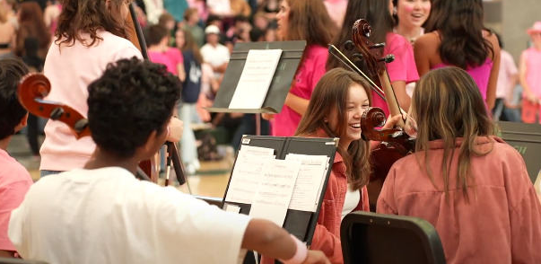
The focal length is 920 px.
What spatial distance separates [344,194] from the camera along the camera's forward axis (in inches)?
128

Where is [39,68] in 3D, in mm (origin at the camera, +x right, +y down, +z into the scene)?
(-2421, -664, 9649)

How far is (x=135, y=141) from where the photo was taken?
2101 millimetres

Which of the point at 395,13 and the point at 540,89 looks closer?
the point at 395,13

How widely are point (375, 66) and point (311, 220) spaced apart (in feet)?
4.33

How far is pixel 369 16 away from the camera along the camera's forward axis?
4.40 m

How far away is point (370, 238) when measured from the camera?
100 inches

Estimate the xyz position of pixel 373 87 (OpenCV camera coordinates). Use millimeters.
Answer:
(429, -184, 3817)

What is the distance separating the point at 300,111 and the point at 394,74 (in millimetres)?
478

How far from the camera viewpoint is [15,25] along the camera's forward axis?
10212mm

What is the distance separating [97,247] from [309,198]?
33.3 inches

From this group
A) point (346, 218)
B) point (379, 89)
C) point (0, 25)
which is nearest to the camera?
point (346, 218)

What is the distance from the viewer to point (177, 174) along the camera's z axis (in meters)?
3.76

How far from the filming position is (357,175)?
11.4 feet

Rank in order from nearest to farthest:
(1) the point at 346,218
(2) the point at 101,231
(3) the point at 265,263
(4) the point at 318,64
1. (2) the point at 101,231
2. (1) the point at 346,218
3. (3) the point at 265,263
4. (4) the point at 318,64

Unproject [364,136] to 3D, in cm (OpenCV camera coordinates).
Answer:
(33, 2, 326)

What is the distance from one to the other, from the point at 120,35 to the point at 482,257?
150 centimetres

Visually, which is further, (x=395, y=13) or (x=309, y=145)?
(x=395, y=13)

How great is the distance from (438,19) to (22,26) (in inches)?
238

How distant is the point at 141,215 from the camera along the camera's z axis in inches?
77.8

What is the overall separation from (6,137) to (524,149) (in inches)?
84.5

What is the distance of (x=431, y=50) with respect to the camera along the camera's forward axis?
14.7 ft

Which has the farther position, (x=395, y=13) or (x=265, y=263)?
(x=395, y=13)
